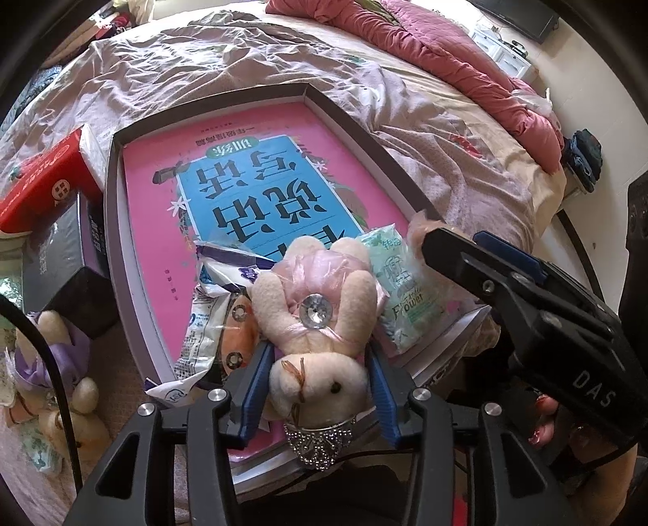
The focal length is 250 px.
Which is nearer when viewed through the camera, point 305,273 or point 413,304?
point 305,273

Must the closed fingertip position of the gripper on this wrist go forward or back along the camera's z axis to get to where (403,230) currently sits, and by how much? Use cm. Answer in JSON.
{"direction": "forward", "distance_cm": 7.2}

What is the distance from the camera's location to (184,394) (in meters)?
0.099

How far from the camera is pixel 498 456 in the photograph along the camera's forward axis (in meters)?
0.043

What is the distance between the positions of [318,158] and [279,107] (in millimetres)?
97

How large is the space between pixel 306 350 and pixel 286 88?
276mm

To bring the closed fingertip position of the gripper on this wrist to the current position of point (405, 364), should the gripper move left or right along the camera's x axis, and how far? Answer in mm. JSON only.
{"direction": "right", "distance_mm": 58}

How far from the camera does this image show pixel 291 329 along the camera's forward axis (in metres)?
0.109

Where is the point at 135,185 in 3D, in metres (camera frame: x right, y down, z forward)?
(-0.160, -0.084, 0.158)

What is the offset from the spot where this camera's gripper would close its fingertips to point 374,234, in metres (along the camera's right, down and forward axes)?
(0.035, -0.067, 0.028)

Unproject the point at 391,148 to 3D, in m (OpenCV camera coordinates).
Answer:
(0.080, -0.153, 0.244)

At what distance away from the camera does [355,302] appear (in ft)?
0.350

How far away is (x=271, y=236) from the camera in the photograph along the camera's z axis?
17.1 centimetres

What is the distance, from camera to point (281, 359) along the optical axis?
102 millimetres

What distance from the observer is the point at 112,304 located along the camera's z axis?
0.119 meters

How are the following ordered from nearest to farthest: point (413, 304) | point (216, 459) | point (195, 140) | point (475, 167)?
point (216, 459)
point (413, 304)
point (195, 140)
point (475, 167)

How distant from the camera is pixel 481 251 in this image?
0.086 metres

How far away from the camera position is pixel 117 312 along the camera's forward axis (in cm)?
12.7

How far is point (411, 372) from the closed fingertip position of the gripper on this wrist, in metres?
0.064

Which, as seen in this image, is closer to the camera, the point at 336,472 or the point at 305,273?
the point at 305,273

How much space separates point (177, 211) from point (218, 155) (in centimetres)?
6.7

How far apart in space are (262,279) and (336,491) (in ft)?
0.566

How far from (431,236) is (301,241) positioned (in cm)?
7.2

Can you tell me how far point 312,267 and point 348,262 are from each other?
18 mm

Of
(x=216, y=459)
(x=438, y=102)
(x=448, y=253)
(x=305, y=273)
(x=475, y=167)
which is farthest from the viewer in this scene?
(x=438, y=102)

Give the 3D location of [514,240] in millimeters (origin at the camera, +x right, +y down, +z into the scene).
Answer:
(251, -55, 250)
